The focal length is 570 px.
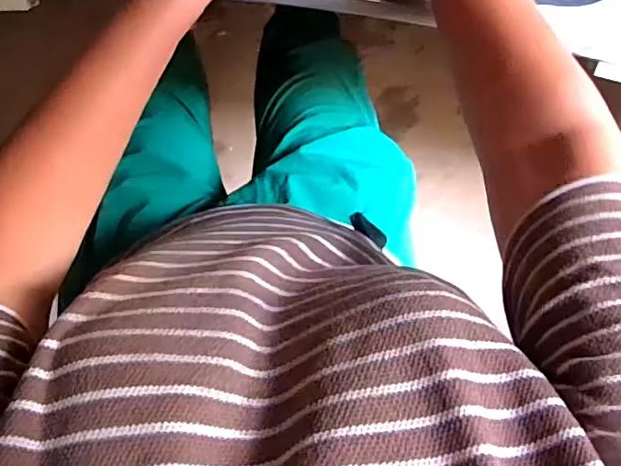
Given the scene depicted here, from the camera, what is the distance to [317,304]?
0.287 meters

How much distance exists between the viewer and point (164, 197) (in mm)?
585

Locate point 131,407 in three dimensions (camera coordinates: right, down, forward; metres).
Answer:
(-0.070, 0.070, 0.209)

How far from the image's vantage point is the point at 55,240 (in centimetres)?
30.6

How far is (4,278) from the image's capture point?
0.902 ft

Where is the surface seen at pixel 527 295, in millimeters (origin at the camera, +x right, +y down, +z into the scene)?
(111, 33, 274)

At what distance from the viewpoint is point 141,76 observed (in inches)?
12.31

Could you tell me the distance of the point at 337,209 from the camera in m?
0.581

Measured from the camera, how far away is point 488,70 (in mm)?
320

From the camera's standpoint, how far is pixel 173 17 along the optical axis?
0.305 metres

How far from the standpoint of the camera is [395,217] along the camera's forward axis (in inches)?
24.26

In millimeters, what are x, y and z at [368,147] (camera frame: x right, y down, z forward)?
(67, -98, 654)
